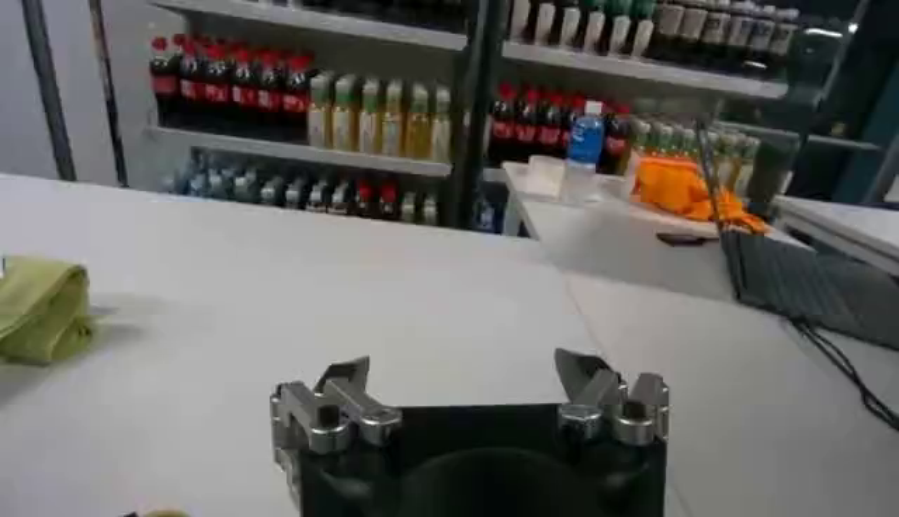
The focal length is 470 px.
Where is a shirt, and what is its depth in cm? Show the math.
Position in the image: (42, 309)
Edge pixels: (47, 259), (47, 363)
Size in the image = 363 - 259 = 104 px
Physical size ≈ 8.1 cm
Distance = focal length · physical size / size in the image = 470 · 8.1 / 104 = 36.6 cm
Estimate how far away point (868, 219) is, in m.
1.240
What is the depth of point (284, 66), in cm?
131.1
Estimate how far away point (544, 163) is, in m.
1.149
